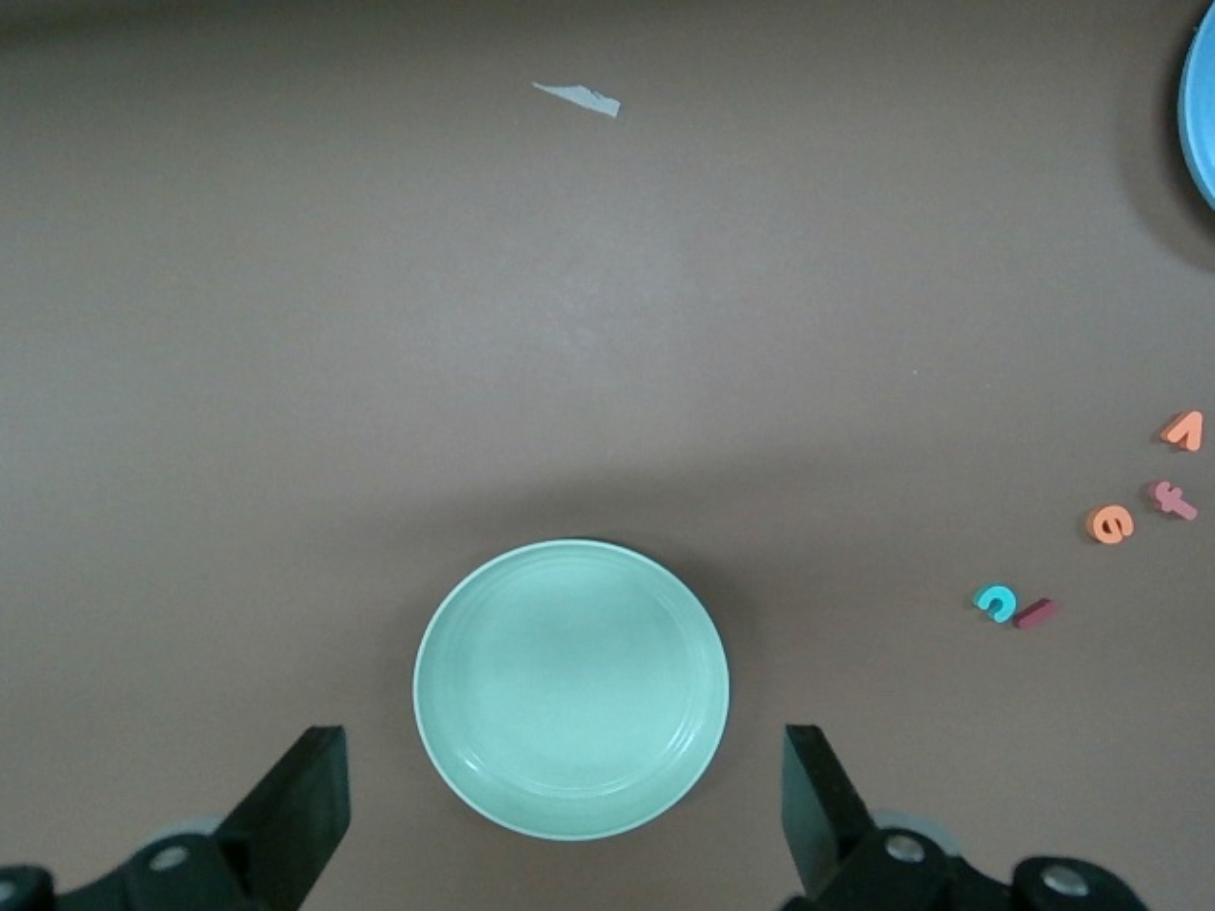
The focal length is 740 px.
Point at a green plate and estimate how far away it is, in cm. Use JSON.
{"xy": [572, 678], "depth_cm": 48.0}
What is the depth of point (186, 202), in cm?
44.8
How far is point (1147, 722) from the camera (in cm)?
49.4
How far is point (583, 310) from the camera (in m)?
0.459
